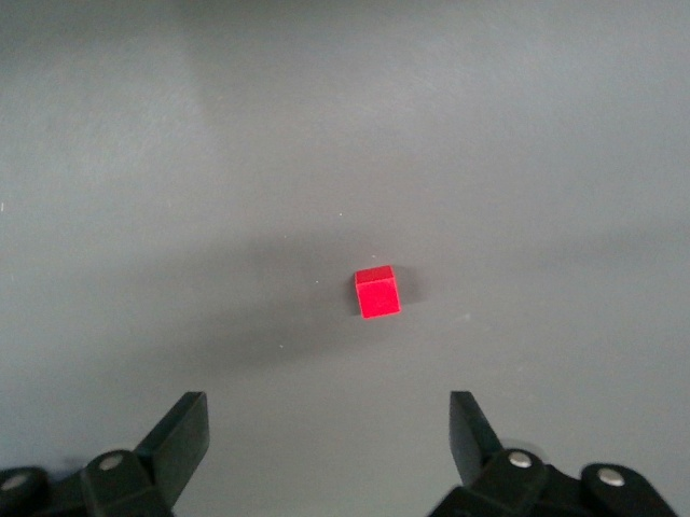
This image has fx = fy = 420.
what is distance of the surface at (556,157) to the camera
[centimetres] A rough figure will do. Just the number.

38

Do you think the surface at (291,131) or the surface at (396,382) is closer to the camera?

surface at (291,131)

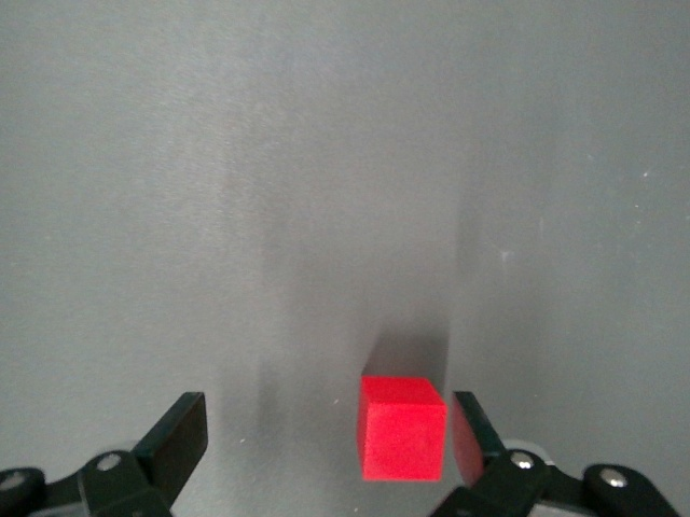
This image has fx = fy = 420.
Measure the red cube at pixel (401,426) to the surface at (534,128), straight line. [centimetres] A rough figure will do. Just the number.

16

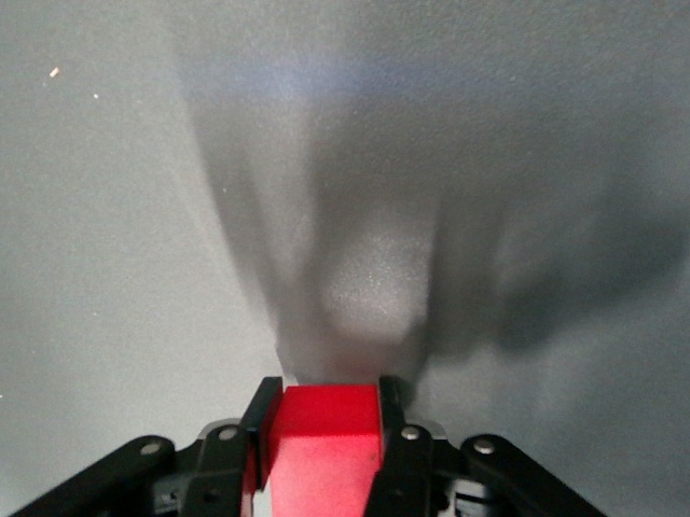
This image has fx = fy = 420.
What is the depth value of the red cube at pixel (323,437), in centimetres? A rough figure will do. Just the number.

13

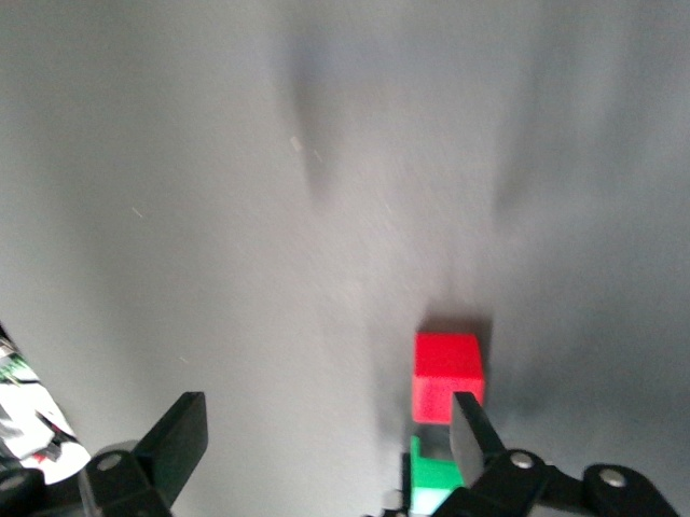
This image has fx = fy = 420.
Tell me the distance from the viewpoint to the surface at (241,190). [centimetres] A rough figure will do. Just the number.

22

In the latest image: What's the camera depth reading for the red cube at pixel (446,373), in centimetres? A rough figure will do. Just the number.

21

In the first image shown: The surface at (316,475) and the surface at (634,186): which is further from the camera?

surface at (316,475)

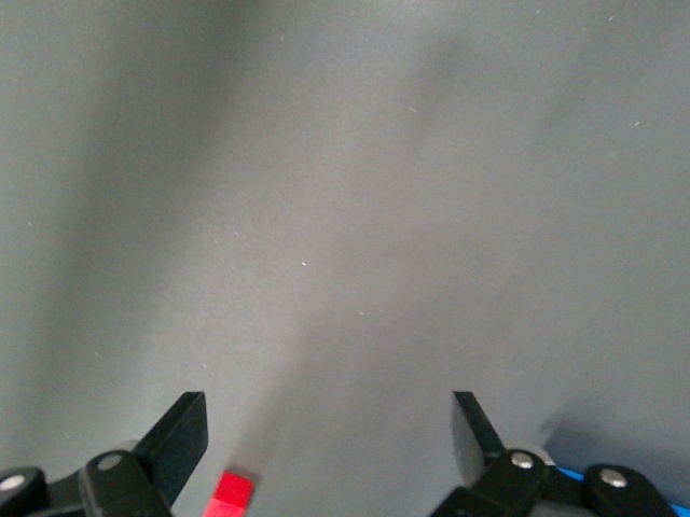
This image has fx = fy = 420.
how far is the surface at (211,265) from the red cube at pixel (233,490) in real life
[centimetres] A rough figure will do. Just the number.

24

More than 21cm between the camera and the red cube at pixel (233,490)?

Yes.

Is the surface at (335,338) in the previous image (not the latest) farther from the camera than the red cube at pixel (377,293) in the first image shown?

No.

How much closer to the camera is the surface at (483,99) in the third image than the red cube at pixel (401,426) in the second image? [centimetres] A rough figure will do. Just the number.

8

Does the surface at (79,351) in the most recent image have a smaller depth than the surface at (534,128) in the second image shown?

No.

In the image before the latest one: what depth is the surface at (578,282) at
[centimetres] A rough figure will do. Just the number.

21

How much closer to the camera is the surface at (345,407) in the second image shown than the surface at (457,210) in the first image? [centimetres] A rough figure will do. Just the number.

18

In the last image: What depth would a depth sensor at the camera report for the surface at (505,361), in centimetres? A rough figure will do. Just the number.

39

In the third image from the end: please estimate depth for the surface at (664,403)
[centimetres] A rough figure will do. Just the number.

14

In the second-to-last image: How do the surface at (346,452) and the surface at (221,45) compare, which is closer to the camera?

surface at (221,45)

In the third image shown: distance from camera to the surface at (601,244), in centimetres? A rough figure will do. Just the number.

11

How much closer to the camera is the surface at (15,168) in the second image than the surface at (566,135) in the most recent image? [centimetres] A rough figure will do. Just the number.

13

